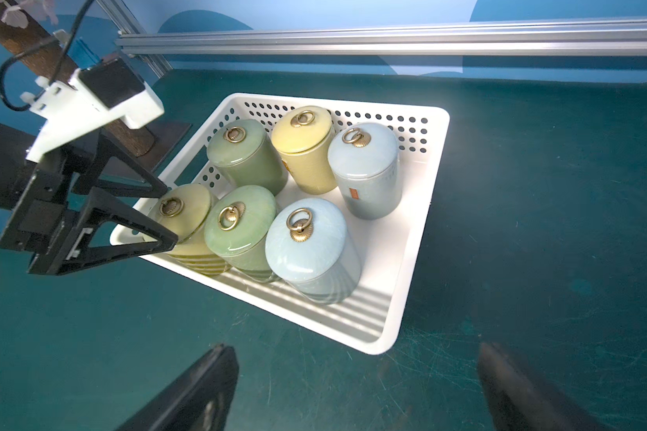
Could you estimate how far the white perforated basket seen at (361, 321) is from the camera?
I'd say 28.7 centimeters.
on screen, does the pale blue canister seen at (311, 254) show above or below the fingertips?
The pale blue canister seen at (311, 254) appears above the fingertips in the picture.
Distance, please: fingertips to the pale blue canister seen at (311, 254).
14.6 centimeters from the fingertips.
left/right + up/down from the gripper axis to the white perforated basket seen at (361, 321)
Move the gripper 0.9 centimeters to the right and 13.5 centimeters down.
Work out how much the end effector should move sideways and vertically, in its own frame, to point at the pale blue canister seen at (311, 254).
To center the pale blue canister seen at (311, 254) on the tool axis, the gripper moves 3.7 centimeters to the left and 4.5 centimeters down.
